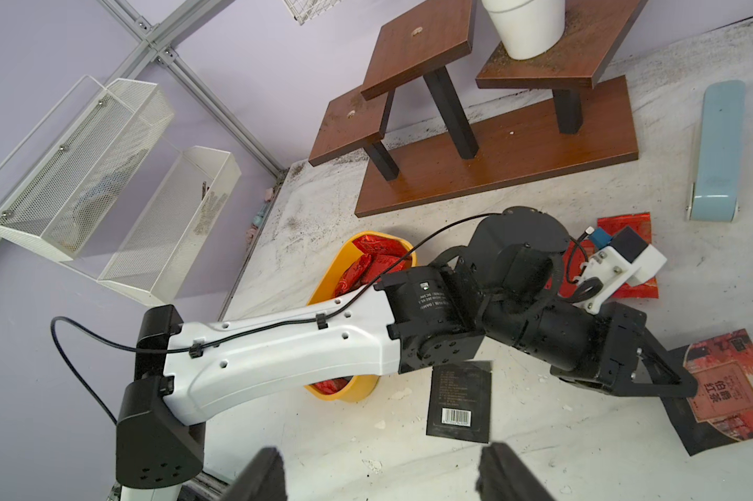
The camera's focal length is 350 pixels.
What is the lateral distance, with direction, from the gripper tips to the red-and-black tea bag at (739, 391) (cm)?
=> right 31.1 cm
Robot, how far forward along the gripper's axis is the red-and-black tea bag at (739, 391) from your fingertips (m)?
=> 0.167 m
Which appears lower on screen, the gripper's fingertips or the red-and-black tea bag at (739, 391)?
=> the gripper's fingertips
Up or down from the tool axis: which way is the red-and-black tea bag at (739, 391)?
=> down
